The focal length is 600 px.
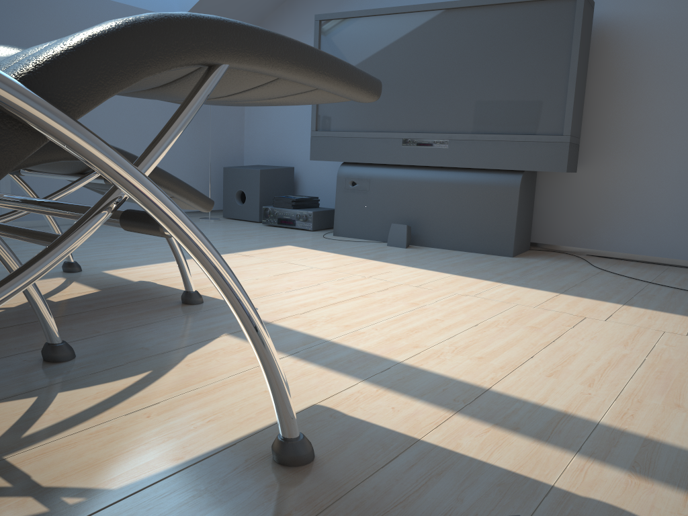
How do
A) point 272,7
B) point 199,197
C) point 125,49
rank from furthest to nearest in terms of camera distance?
point 272,7 > point 199,197 > point 125,49

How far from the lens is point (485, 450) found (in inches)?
43.2

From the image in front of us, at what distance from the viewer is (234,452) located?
1.05 metres

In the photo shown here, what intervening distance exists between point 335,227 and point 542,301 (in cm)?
190

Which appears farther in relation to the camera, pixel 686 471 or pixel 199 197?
pixel 199 197

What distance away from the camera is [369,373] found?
1.46m

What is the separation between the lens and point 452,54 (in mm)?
3506

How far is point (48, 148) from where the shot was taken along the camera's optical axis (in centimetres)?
163

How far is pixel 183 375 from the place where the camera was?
140 cm

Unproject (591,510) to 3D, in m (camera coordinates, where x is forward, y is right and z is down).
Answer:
(0.92, 0.38, 0.39)

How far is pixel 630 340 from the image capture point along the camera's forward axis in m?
1.84

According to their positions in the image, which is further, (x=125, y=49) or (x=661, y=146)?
(x=661, y=146)

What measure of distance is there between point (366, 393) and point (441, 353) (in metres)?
0.37

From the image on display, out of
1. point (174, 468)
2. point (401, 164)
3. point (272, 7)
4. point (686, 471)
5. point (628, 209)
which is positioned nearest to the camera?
point (174, 468)

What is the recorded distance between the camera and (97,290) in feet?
7.19

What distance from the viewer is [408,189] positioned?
3.71 metres

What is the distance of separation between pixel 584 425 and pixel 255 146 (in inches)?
169

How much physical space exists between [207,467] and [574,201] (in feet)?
10.4

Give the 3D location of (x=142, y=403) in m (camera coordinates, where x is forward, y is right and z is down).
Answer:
(1.24, -0.42, 0.30)

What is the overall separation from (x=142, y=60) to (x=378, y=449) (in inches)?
29.7

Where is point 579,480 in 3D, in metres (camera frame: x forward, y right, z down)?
(1.01, 0.40, 0.38)

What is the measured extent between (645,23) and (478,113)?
101cm
